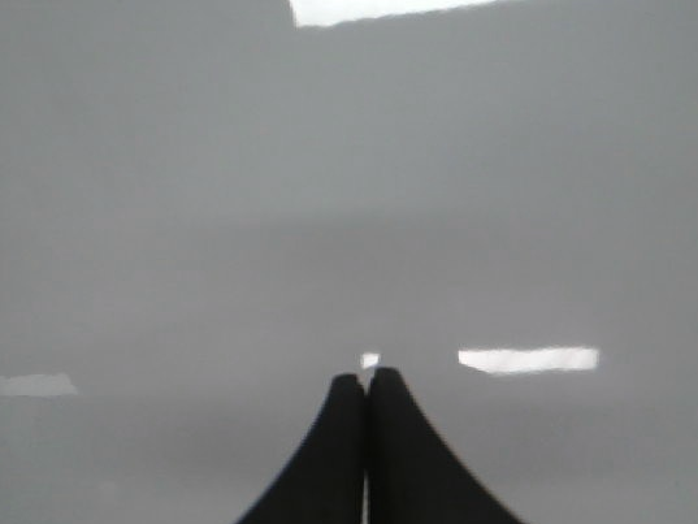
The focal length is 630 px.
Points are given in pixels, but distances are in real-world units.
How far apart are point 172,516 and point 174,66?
17.4 centimetres

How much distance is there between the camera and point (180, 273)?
0.251 m

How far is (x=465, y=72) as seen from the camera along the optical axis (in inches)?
9.57

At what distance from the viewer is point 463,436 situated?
0.237 meters

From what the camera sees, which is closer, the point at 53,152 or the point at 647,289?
the point at 647,289

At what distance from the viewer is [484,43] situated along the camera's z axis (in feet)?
0.797

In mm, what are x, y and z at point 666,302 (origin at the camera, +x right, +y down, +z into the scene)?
(116, 15, 231)

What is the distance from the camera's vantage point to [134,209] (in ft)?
0.836

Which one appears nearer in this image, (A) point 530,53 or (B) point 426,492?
(B) point 426,492

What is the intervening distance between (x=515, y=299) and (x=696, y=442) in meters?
0.081

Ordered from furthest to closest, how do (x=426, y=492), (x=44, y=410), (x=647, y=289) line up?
(x=44, y=410), (x=647, y=289), (x=426, y=492)

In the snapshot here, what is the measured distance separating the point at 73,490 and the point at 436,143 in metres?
0.192

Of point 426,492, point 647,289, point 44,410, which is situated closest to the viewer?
point 426,492

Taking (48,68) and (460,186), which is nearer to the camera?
(460,186)

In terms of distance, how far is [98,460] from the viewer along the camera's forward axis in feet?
0.820

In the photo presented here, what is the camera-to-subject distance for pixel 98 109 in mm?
259

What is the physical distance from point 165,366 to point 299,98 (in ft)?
0.381

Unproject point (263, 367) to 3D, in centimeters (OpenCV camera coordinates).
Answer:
(-3.3, 4.0, 24.5)

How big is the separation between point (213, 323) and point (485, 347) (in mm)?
104

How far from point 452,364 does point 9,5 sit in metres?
0.231

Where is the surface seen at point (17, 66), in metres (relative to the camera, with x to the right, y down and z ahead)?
(-0.135, -0.080, 0.264)

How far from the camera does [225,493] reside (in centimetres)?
24.4

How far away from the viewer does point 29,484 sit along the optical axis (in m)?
0.252
